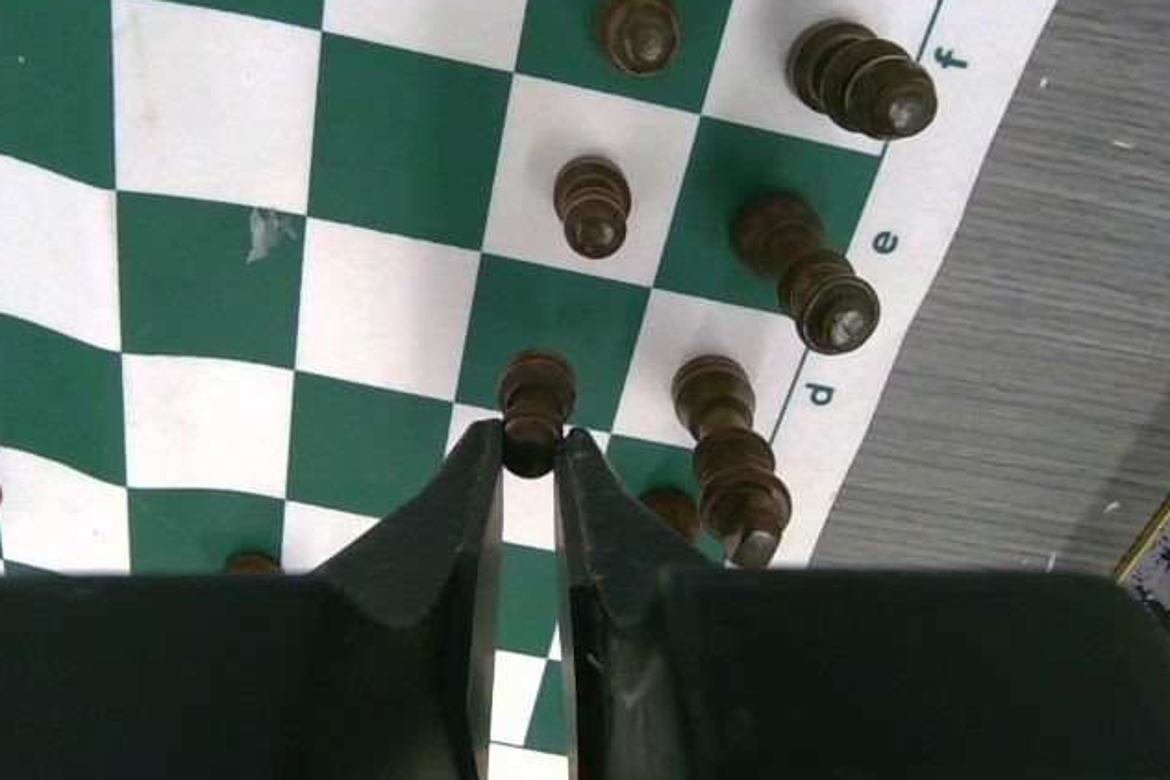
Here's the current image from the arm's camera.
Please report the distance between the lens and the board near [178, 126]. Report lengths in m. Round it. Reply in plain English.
Depth: 0.16m.
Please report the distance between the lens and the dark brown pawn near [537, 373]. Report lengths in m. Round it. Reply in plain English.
Depth: 0.15m.
